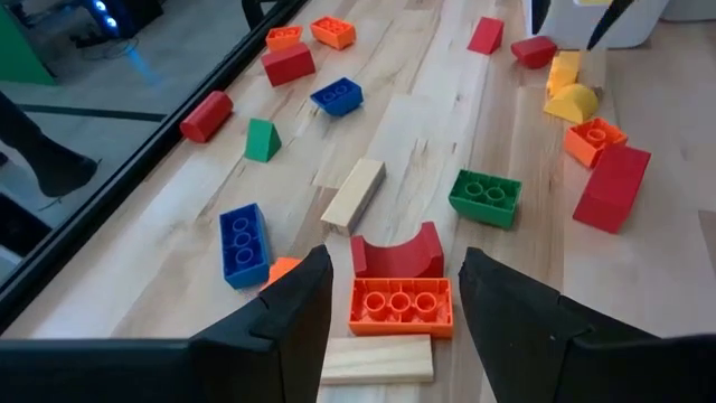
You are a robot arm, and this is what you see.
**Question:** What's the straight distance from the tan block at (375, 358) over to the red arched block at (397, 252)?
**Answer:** ~7.9cm

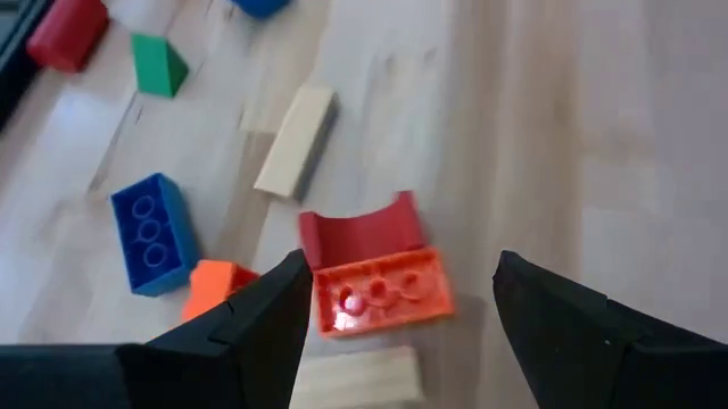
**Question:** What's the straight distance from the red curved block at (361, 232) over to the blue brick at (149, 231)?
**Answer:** ~12.1cm

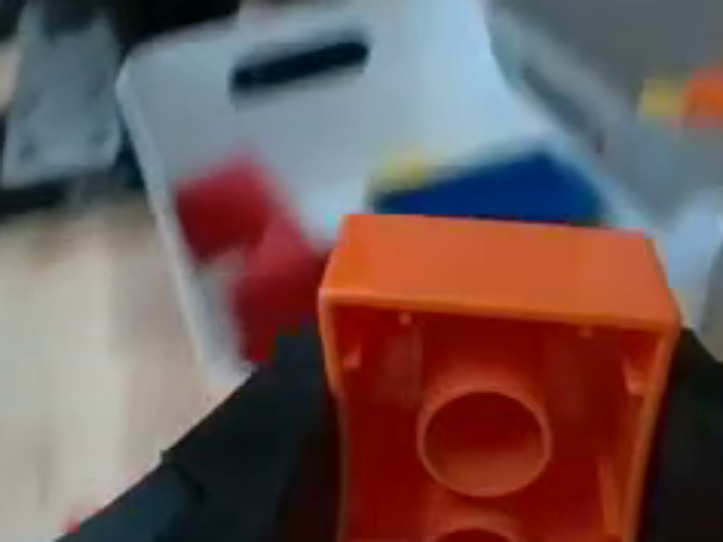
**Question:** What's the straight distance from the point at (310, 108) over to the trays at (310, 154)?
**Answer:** ~1.9cm

